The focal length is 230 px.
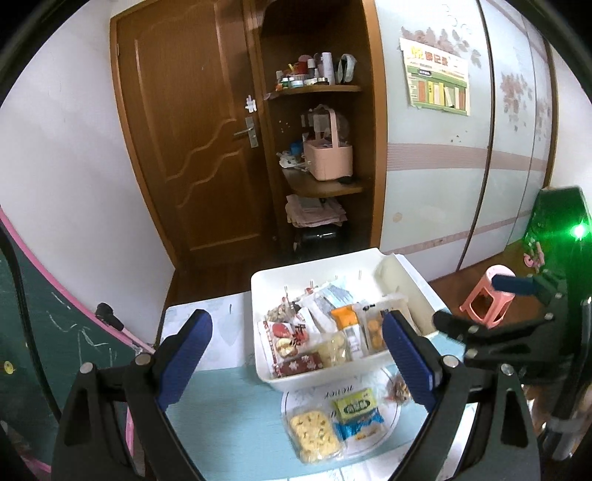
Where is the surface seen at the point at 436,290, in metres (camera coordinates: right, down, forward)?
(0.917, 0.254, 1.248)

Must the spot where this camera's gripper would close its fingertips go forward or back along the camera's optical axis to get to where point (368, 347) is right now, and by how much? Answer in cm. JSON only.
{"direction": "forward", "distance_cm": 22.0}

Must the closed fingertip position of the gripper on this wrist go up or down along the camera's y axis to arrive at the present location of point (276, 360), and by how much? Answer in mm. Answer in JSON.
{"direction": "down", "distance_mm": 155}

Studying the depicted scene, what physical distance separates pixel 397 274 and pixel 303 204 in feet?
2.910

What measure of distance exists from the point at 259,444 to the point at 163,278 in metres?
1.401

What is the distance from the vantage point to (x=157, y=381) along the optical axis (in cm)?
6.1

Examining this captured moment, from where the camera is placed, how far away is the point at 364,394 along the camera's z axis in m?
0.304

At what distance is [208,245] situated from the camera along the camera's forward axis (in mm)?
1553

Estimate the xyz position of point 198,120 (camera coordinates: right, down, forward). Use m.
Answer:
(-0.548, -0.746, 1.063)

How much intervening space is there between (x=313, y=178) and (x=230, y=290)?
908 millimetres

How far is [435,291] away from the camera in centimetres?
124.4

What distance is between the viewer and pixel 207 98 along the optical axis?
99.7cm

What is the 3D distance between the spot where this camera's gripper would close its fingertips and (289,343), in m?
0.273

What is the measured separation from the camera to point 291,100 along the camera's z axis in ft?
3.527

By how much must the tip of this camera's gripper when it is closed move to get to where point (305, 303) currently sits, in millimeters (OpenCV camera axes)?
(22, 72, 327)

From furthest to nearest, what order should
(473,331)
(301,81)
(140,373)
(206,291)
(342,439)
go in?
(206,291), (301,81), (342,439), (473,331), (140,373)

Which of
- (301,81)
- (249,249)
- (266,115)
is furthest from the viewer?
(249,249)

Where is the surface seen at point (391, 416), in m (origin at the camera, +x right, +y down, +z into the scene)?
(0.158, 0.270, 0.274)

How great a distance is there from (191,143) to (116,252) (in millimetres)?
746

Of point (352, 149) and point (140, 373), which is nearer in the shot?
point (140, 373)

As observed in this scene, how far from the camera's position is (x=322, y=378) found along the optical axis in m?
0.313

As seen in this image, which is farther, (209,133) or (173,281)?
(173,281)

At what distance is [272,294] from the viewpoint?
50.4 cm

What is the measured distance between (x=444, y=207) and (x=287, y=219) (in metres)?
0.972

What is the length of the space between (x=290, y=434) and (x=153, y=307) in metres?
1.235

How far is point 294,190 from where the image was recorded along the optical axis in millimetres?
932
